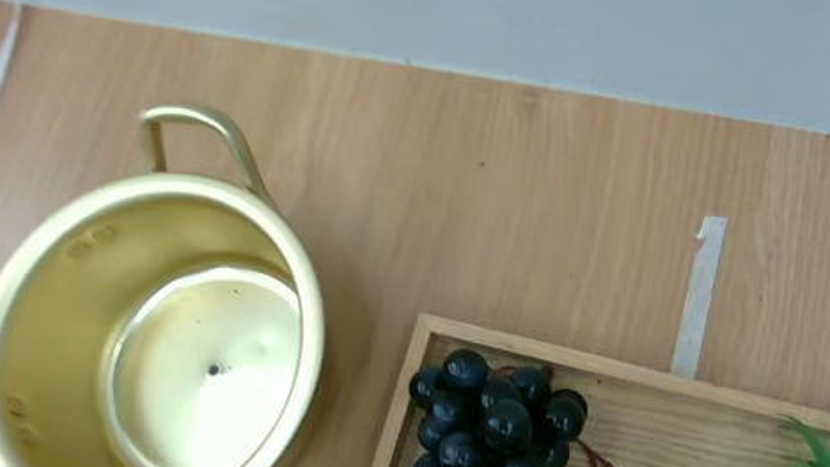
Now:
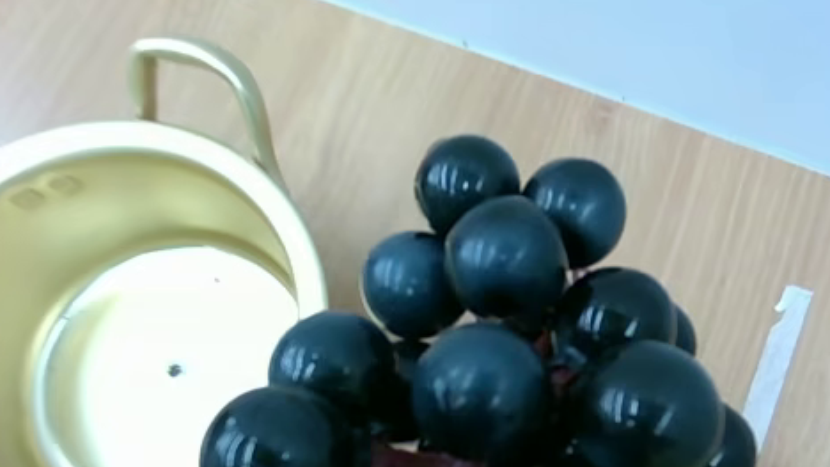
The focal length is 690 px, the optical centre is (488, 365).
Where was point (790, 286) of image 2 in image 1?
[707, 216]
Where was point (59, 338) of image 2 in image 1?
[119, 356]
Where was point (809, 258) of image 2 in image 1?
[721, 189]
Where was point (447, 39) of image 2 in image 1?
[392, 60]
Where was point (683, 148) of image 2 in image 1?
[602, 115]
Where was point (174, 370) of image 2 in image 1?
[213, 369]
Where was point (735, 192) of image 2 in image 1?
[651, 145]
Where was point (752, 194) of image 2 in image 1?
[666, 144]
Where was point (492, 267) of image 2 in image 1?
moved
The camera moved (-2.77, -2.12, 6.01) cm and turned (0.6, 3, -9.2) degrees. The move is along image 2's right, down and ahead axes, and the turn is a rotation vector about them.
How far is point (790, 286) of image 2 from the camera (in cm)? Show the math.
Match in image 1: (707, 216)
Lens distortion: small
Corrected for the turn = (707, 216) rotated by (-0.6, -3, 9.2) degrees = (688, 259)
Disparity in x = 688 - 790 = -102 px
Pixels from centre = 688 - 488 = 200 px
Depth = (focal length * move right - pixels from centre * move ahead) / disparity = (690 * (-2.77) - 200 * 6.01) / (-102) = (-1911.3 - 1202) / (-102) = -3113.3 / (-102) = 30.5 cm
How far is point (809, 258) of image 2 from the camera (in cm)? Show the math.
Match in image 1: (721, 189)
Lens distortion: small
Corrected for the turn = (721, 189) rotated by (-0.6, -3, 9.2) degrees = (705, 235)
Disparity in x = 705 - 809 = -104 px
Pixels from centre = 705 - 488 = 217 px
Depth = (focal length * move right - pixels from centre * move ahead) / disparity = (690 * (-2.77) - 217 * 6.01) / (-104) = (-1911.3 - 1304.17) / (-104) = -3215.47 / (-104) = 30.9 cm
